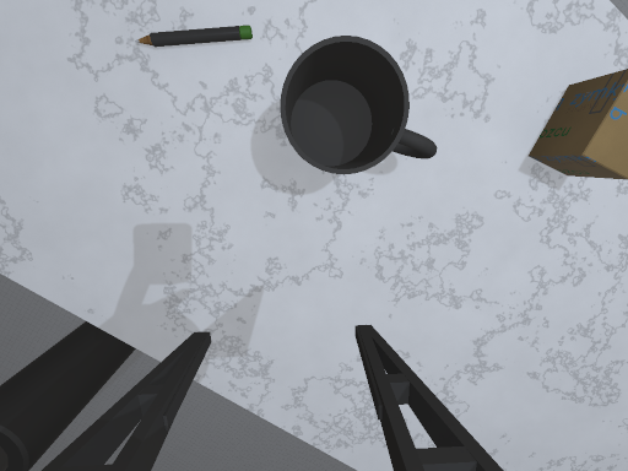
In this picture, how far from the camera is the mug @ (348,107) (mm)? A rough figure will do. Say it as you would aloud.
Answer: Two hundred sixty-two millimetres
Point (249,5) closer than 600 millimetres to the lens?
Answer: Yep
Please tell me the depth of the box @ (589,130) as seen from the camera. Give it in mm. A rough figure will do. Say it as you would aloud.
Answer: Two hundred twenty-nine millimetres
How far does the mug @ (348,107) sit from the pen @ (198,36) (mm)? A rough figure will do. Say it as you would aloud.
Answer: One hundred thirty millimetres
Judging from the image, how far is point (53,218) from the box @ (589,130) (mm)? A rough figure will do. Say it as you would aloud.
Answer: Four hundred forty-four millimetres
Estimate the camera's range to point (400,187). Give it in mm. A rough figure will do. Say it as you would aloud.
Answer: Two hundred eighty-four millimetres
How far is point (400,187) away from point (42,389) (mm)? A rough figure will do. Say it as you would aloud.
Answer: Four hundred fifty-five millimetres
